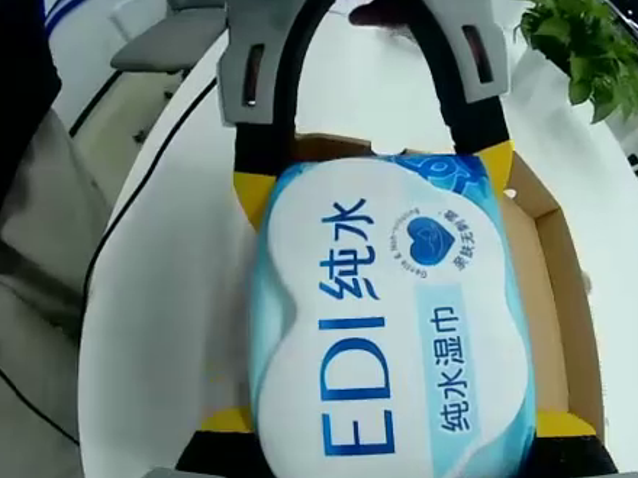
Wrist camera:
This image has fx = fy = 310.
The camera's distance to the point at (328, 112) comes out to 36.6 centimeters.
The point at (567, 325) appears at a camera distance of 23.0 centimeters.
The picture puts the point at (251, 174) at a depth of 12.9 centimeters.
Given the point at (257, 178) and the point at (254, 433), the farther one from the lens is the point at (257, 178).
